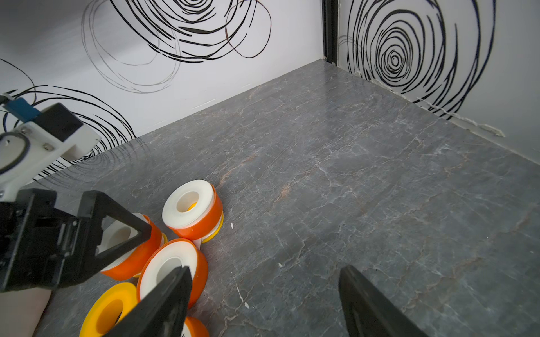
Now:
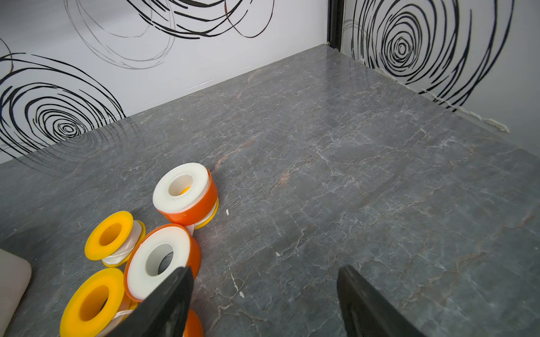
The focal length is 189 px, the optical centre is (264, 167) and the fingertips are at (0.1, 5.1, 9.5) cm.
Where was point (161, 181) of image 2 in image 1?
[170, 198]
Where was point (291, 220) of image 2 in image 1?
[293, 231]
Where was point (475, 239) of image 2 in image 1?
[471, 244]
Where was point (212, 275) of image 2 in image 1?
[218, 287]
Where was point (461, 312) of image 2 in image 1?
[458, 318]
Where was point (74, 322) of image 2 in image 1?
[92, 334]
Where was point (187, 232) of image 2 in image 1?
[194, 246]
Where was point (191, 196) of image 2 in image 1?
[198, 211]
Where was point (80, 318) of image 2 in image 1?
[97, 331]
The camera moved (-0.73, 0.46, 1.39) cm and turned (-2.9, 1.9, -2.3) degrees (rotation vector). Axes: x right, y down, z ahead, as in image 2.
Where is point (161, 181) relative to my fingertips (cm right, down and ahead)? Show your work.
Match in image 1: (170, 198)
Lens distortion: small
Corrected for the turn = (170, 198) rotated by (2.9, -1.9, 2.3) degrees = (162, 185)
Parallax in y = 185 − 181 = 4 px, too small to triangulate
Depth ≈ 23.5 cm
Right of the camera = (x − centre x) × depth ÷ focal length = (161 − 264) × 23.5 ÷ 189 = -12.8 cm
Down from the camera = (y − centre y) × depth ÷ focal length = (181 − 167) × 23.5 ÷ 189 = 1.7 cm
Offset = (right, down, depth) − fingertips = (-12.8, 1.7, 23.5) − (0.1, 5.1, 9.5) = (-12.9, -3.4, 14.0) cm
Between the fingers? no
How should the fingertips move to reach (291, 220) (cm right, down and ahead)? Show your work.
Match in image 1: (293, 231)
Lens distortion: small
Corrected for the turn = (293, 231) rotated by (2.9, -1.9, 2.3) degrees = (284, 221)
Parallax in x = 284 − 291 = -7 px, too small to triangulate
Depth ≈ 21.6 cm
Right of the camera ≈ 3.1 cm
Down from the camera ≈ 5.6 cm
Offset = (right, down, depth) − fingertips = (3.1, 5.6, 21.6) − (0.1, 5.1, 9.5) = (3.0, 0.5, 12.1) cm
Between the fingers? no
